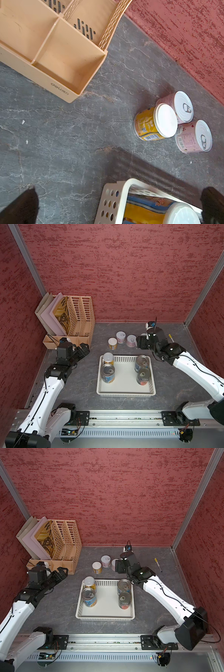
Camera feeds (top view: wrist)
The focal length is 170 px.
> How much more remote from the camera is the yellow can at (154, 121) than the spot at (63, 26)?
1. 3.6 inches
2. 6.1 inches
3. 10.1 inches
1.
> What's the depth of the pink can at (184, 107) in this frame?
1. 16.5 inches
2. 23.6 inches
1.
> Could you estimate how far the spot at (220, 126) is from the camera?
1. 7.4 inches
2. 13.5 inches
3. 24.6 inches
3.
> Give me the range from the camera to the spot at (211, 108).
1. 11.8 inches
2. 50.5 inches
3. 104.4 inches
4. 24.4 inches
4.
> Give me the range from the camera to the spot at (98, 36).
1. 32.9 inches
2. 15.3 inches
2.
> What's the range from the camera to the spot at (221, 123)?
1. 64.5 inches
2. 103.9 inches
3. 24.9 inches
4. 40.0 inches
3.
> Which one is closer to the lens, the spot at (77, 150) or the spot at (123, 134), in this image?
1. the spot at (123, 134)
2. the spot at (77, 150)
2.
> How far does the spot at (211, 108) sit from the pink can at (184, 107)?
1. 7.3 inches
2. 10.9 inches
2.
